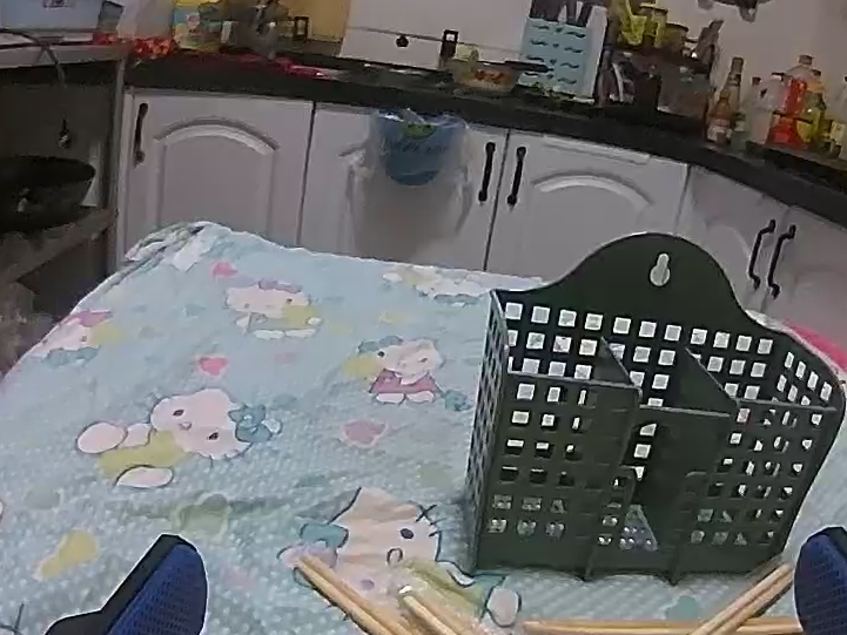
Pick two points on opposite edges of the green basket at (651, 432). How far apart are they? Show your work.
Actual size: about 17.7 cm
Opposite edges: (647, 571), (670, 236)
Apparent size = sqrt((670 - 647)^2 + (571 - 236)^2) = 336 px
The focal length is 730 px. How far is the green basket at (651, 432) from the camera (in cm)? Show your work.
Depth = focal length * actual size / apparent size = 730 * 17.7 / 336 = 38.5 cm
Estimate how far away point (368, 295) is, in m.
0.700
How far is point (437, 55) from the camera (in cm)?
191.8
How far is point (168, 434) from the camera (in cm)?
40.2
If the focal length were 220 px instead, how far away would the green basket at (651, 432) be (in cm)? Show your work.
Depth = focal length * actual size / apparent size = 220 * 17.7 / 336 = 11.6 cm
